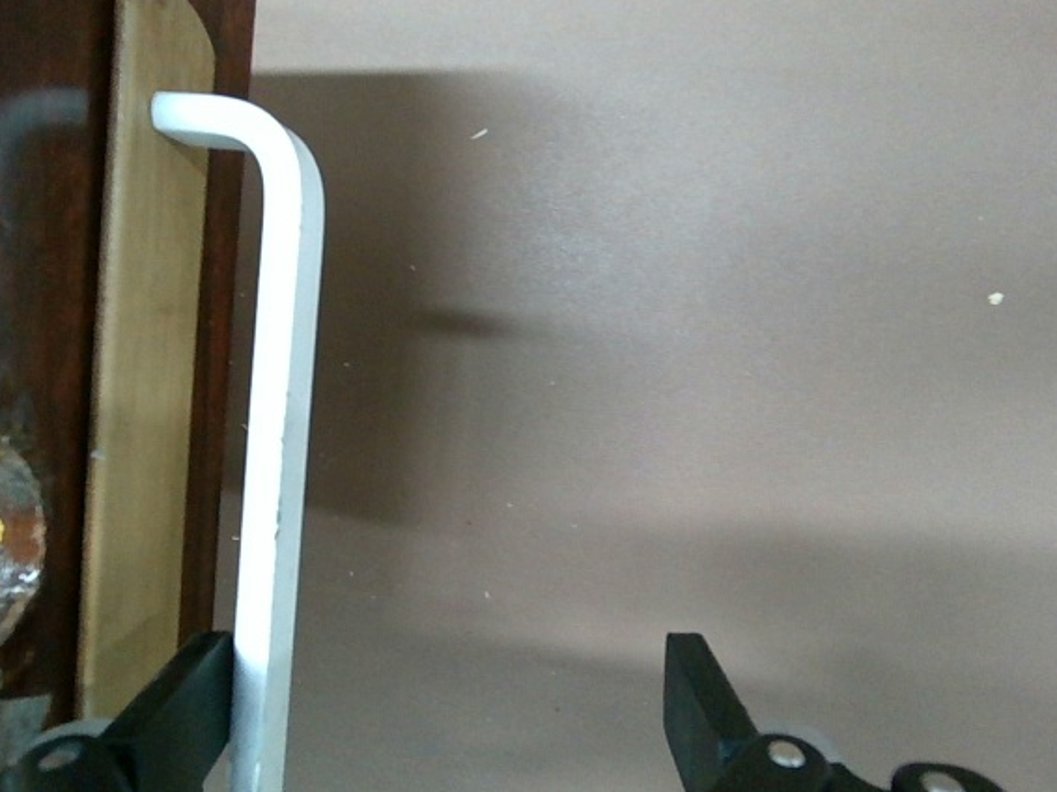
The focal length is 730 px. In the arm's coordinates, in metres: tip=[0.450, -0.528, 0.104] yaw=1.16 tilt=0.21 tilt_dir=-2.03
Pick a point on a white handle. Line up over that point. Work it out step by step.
White handle: at (210, 122)
Going straight down, the gripper lands at: (537, 522)
Offset right in the image ≈ -0.037 m
Offset up in the image ≈ 0.113 m
Image right, in the arm's axes = (cos(yaw), sin(yaw)) = (cos(1.16), sin(1.16)) = (0.399, 0.917)
Image up, in the arm's axes = (-sin(yaw), cos(yaw)) = (-0.917, 0.399)
Move = offset right · image right + offset up · image up = -0.037 · (0.399, 0.917) + 0.113 · (-0.917, 0.399) = (-0.118, 0.011) m
Goal = tip + move = (0.450, -0.528) + (-0.118, 0.011) = (0.332, -0.517) m
Distance to move = √((-0.118)² + 0.011²) = 0.119 m
Lined up before moving (within 0.02 m)? 0.119 ≥ 0.02, so no
